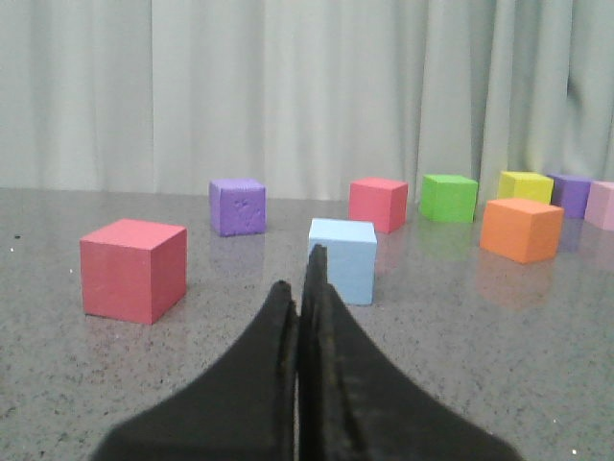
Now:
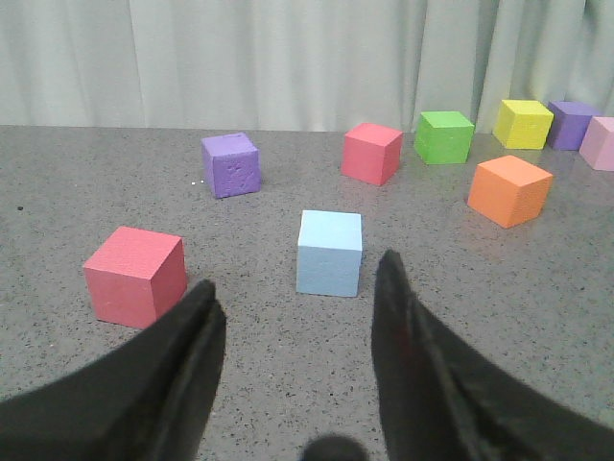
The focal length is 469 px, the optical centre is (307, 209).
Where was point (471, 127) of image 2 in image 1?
[475, 186]
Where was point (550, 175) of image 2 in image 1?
[561, 209]
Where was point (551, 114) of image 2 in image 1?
[550, 180]
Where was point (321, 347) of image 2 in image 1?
hidden
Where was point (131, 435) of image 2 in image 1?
on the gripper
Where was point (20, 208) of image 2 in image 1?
[17, 237]
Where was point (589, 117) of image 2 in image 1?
[588, 183]
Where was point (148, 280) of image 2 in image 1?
[148, 252]
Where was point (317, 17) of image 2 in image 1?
[323, 92]
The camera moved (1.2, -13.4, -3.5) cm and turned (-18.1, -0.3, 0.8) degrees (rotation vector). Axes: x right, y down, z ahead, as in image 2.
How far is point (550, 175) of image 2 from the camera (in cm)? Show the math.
Match in image 1: (561, 209)
Lens distortion: small
With the camera's turn undone = (561, 209) rotated by (18.1, 0.3, -0.8) degrees = (577, 52)
Disparity in y = 52 − 175 = -123 px
Pixels from centre = 52 − 209 = -157 px
Depth = (focal length × move down − pixels from centre × move ahead) / disparity = (469 × (-13.4) − (-157) × (-3.5)) / (-123) = (-6284.6 − 549.5) / (-123) = -6834.1 / (-123) = 55.6 cm
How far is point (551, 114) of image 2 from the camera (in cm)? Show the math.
Match in image 1: (550, 180)
Lens distortion: small
With the camera's turn undone = (550, 180) rotated by (18.1, 0.3, -0.8) degrees = (570, 19)
Disparity in y = 19 − 114 = -95 px
Pixels from centre = 19 − 209 = -190 px
Depth = (focal length × move down − pixels from centre × move ahead) / disparity = (469 × (-13.4) − (-190) × (-3.5)) / (-95) = (-6284.6 − 665) / (-95) = -6949.6 / (-95) = 73.2 cm
